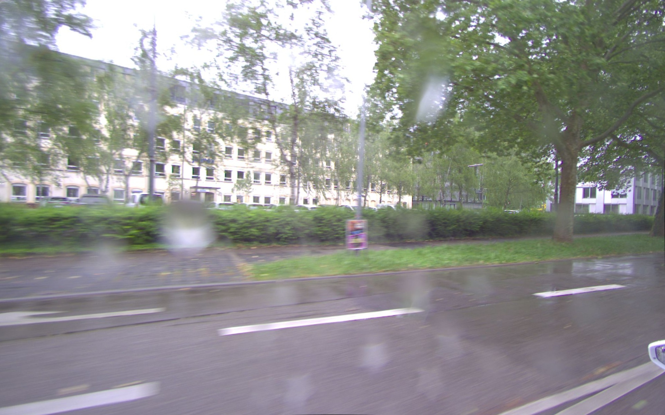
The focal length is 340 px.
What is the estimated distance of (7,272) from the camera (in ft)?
26.0

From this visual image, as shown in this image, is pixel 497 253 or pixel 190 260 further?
pixel 497 253

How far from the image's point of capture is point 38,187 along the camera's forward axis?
137 ft

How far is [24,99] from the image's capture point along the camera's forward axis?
36.9ft

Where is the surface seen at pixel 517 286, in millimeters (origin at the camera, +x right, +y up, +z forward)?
(4003, -1620, 7481)

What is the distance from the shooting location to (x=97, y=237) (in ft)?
35.6

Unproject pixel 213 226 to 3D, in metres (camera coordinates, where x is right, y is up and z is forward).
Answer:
(-4.48, -0.59, 12.58)

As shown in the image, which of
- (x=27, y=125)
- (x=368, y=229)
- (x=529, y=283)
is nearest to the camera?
(x=529, y=283)

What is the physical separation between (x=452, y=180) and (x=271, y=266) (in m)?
38.6

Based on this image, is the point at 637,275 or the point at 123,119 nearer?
the point at 637,275

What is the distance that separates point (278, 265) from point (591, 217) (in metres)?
33.2

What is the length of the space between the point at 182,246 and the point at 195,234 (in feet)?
2.05

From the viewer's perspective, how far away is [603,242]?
16884 mm

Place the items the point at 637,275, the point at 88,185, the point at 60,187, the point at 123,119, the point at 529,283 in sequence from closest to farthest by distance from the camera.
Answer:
the point at 529,283, the point at 637,275, the point at 123,119, the point at 88,185, the point at 60,187

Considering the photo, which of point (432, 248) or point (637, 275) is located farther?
point (432, 248)

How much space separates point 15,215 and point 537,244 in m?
18.9

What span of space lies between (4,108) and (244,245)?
314 inches

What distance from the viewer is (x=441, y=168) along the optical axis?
4322 centimetres

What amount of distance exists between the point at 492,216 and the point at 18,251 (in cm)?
2253

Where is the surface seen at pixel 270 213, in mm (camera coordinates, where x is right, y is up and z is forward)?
(-2563, -136, 13606)

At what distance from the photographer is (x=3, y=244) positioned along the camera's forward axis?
9.75m

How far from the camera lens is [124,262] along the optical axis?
30.1 feet

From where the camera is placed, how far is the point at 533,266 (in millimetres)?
13347
